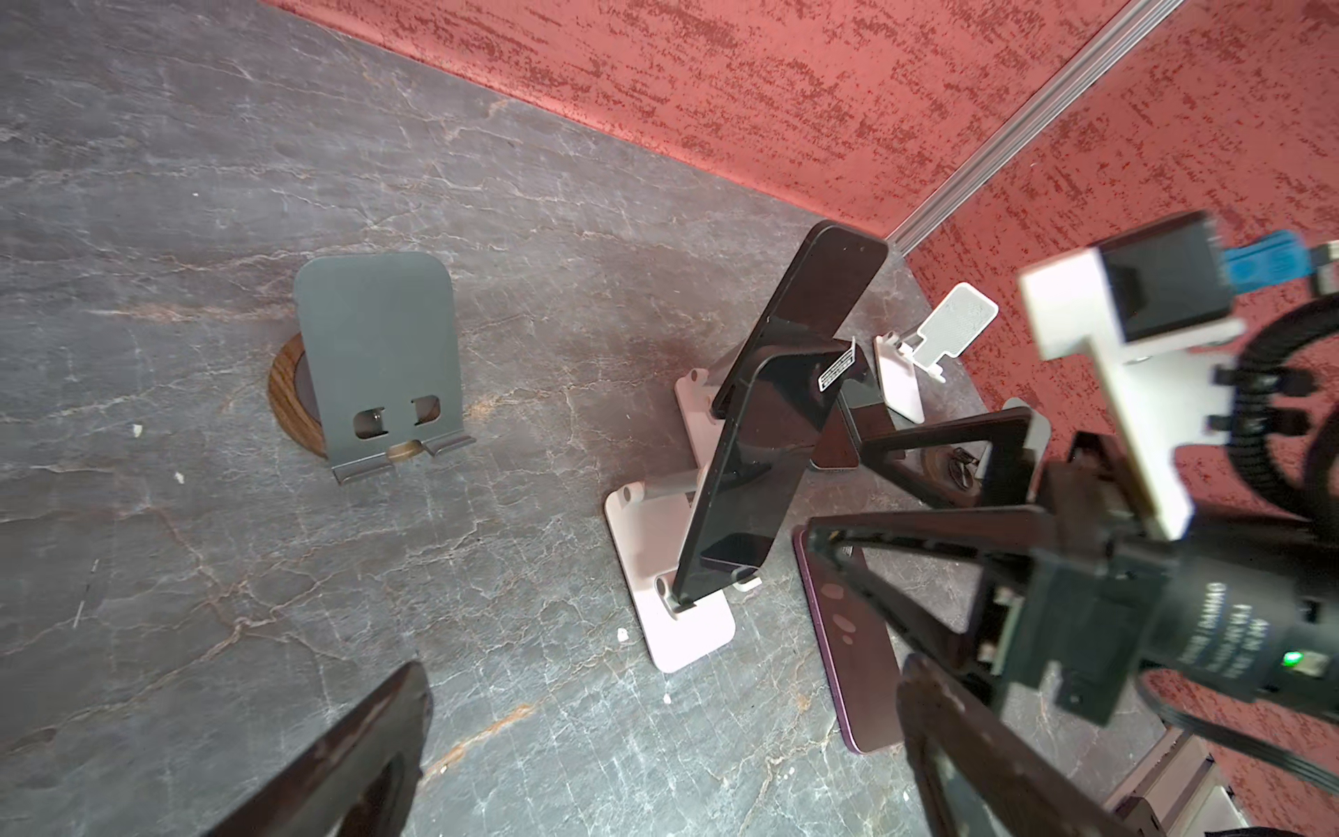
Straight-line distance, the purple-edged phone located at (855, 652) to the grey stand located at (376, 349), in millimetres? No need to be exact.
370 millimeters.
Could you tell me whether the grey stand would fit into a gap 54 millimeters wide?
No.
